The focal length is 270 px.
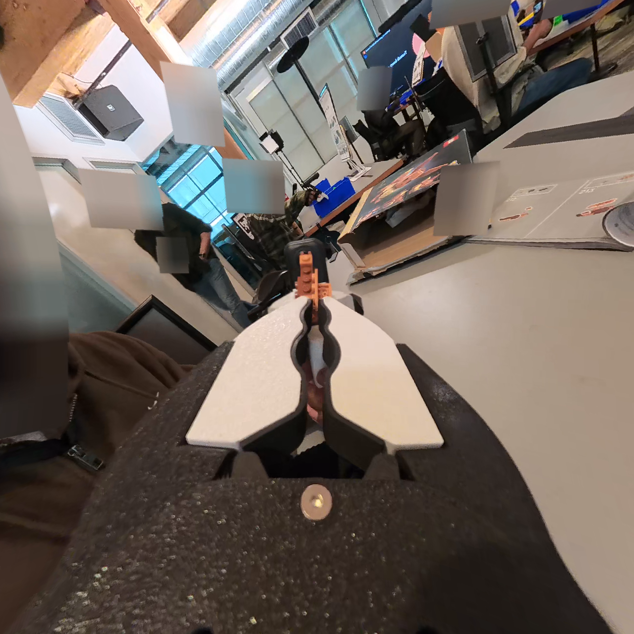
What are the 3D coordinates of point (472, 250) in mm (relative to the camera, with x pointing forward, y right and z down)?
(388, 226, -97)

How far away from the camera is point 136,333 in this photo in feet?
2.224

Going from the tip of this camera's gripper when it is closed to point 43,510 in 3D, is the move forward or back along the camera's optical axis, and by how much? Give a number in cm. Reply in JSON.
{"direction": "forward", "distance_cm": 7.9}

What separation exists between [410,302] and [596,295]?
187 mm

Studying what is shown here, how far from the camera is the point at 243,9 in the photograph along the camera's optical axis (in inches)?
131.99

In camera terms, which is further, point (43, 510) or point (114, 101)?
point (114, 101)

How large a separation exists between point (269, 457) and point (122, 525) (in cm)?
3.2

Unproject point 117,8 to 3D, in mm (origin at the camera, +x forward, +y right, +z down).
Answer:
(2023, -1516, -2345)

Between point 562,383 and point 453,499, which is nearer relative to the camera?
point 453,499

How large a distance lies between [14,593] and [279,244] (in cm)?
220.6

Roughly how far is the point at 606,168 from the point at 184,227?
2.187m

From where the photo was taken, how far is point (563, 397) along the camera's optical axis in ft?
0.637

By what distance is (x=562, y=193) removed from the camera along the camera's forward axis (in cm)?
34.8

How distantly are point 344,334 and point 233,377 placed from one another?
0.043 meters

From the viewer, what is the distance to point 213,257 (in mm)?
2301

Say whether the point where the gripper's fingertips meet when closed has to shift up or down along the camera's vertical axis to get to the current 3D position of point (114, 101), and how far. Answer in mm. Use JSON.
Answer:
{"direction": "up", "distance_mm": 2587}

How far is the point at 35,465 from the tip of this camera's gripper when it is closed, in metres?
0.308

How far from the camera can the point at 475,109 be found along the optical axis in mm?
1771

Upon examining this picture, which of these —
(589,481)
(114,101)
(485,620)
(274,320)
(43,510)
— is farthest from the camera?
(114,101)

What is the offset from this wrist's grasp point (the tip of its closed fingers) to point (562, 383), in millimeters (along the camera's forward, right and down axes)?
(56, 186, 59)

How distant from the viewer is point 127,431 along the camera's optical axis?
1.023 ft

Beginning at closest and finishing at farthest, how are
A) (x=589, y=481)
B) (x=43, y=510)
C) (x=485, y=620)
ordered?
(x=485, y=620), (x=589, y=481), (x=43, y=510)

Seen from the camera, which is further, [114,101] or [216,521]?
[114,101]

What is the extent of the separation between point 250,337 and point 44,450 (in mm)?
303

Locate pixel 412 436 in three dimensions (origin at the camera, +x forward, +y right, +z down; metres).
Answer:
(0.066, 0.024, 0.030)

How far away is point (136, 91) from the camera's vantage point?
3307 millimetres

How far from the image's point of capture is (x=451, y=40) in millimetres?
1535
